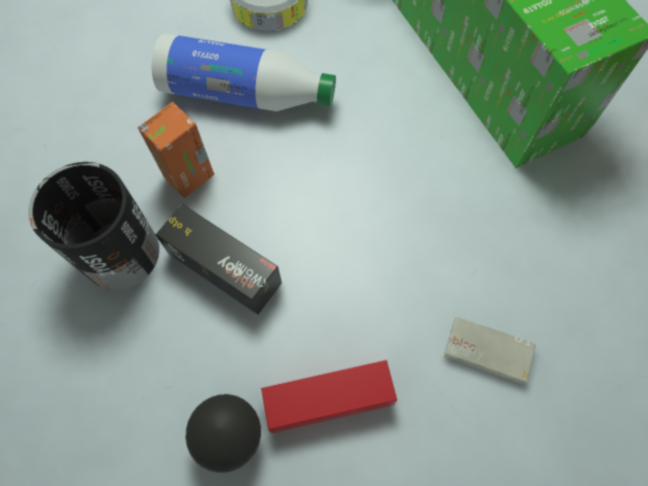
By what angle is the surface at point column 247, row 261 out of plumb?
Approx. 90 deg
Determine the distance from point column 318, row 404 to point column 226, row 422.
Approx. 7.3cm
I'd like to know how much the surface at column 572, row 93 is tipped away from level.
Approx. 90 deg
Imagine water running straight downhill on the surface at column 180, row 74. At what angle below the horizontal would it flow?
Approx. 54 deg
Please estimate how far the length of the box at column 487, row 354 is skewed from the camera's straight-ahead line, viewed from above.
Approx. 68 deg
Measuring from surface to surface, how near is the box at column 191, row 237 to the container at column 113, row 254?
Approx. 0.7cm
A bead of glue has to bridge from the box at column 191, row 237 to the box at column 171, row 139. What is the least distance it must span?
Approx. 2.9cm
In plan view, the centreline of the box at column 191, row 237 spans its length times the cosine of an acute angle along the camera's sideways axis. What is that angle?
Approx. 35 deg
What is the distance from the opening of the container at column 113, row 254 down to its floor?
Approx. 9.7cm
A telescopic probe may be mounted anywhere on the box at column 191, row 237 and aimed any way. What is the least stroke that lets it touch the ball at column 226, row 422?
Approx. 7.4cm
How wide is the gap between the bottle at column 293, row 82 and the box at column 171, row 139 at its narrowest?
Approx. 5.2cm
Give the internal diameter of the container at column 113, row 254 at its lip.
Approx. 6.7cm
